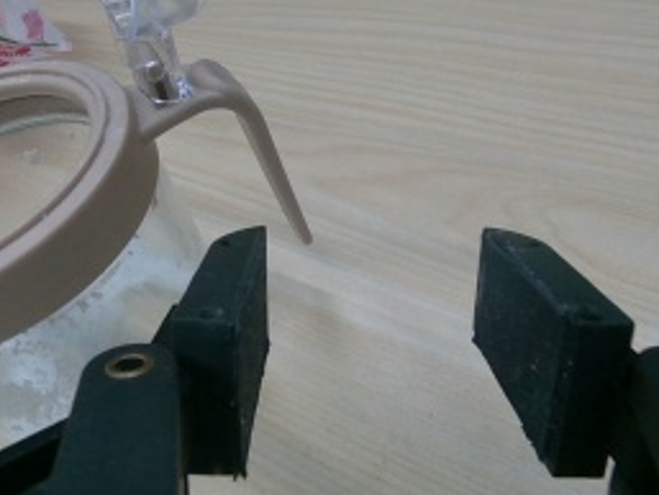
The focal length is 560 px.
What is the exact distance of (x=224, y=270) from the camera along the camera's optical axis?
0.086 meters

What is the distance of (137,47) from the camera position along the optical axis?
4.52 inches

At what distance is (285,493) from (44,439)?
10.1cm

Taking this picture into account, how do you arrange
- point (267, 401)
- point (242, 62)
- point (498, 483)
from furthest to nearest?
point (242, 62) → point (267, 401) → point (498, 483)

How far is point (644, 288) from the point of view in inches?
6.91

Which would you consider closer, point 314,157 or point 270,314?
point 270,314

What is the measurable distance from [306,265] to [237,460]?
130 millimetres

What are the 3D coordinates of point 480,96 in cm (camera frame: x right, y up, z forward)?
(6.8, 6.8, 24.8)

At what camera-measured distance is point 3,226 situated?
4.00 inches

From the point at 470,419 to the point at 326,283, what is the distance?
0.219 feet

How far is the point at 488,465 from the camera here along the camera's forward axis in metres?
0.150

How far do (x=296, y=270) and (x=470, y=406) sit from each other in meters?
0.077

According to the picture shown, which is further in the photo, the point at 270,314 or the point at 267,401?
the point at 270,314

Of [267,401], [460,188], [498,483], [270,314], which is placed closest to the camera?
[498,483]

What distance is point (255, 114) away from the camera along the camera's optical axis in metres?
0.138

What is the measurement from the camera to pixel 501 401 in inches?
6.33

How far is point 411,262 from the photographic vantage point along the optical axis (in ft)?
0.645

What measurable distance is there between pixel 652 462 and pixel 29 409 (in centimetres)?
12.0

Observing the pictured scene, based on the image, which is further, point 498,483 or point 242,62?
point 242,62

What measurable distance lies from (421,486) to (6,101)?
0.149 metres

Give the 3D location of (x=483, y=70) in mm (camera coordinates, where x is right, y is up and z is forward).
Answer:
(72, 83, 259)

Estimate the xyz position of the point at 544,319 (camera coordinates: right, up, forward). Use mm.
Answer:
(29, -10, 76)

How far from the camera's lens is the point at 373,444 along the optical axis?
159 millimetres
